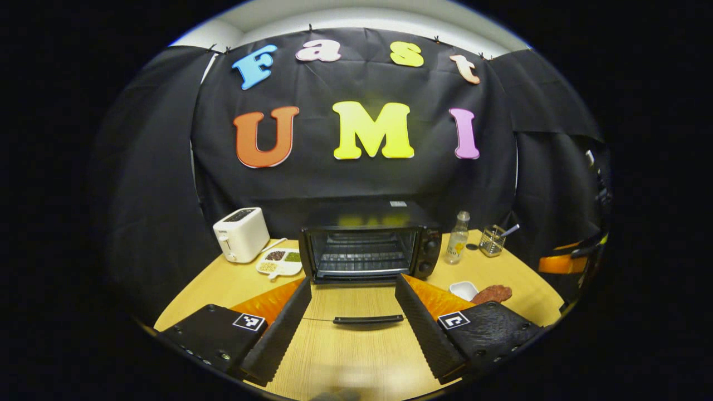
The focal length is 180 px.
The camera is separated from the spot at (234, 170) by 61 centimeters.
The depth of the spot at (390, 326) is 28 centimeters.
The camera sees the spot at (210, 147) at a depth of 55 centimeters.
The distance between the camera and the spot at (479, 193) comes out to 72 centimeters.
